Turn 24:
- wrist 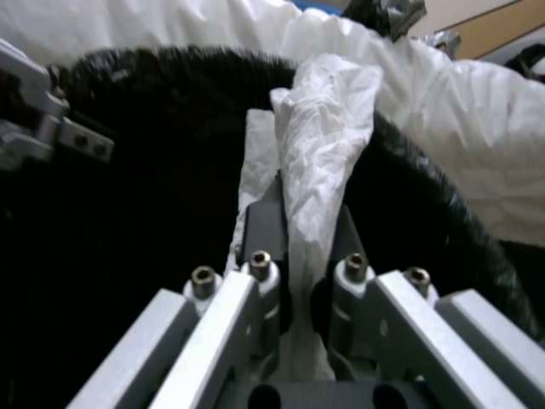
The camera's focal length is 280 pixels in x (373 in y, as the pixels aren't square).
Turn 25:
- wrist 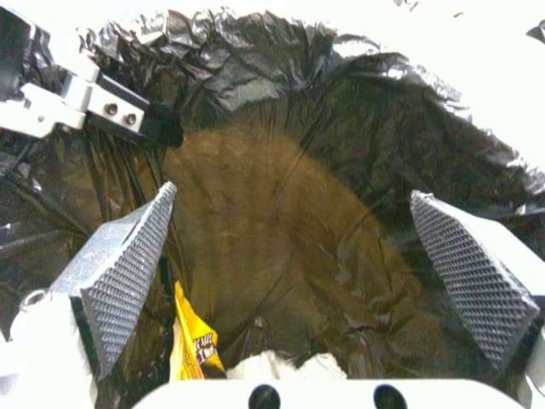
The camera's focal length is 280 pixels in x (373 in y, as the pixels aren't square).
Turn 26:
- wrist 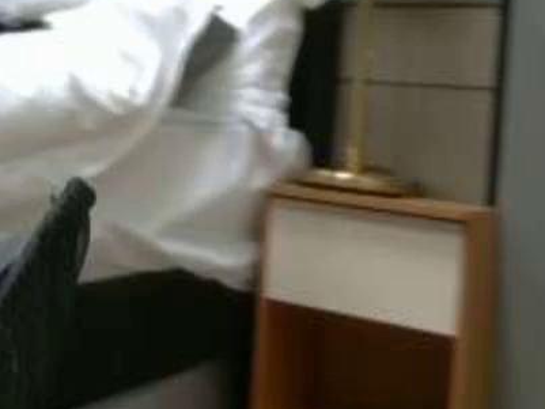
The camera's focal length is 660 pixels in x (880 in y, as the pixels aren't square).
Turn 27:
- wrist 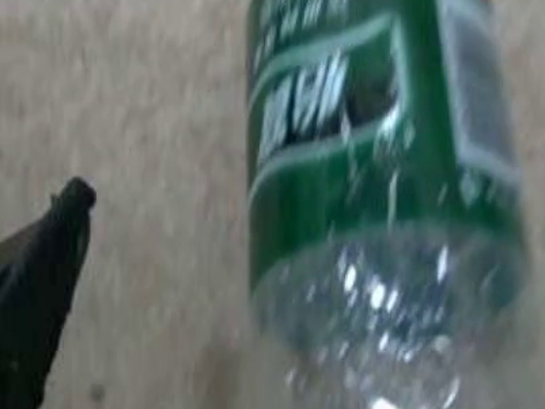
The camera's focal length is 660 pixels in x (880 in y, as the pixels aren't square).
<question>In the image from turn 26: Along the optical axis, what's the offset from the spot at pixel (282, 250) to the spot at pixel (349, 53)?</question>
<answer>0.272 meters</answer>
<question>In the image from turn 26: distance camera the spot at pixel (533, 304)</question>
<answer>1.263 meters</answer>
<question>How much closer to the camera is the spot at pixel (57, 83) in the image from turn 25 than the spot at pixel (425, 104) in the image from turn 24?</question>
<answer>0.221 meters</answer>
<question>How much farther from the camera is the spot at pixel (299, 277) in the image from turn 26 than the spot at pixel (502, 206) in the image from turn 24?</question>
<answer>0.705 meters</answer>
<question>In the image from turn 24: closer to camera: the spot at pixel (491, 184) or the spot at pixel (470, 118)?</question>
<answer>The spot at pixel (470, 118)</answer>
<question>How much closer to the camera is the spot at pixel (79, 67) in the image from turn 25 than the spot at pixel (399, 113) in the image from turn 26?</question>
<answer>1.258 meters</answer>
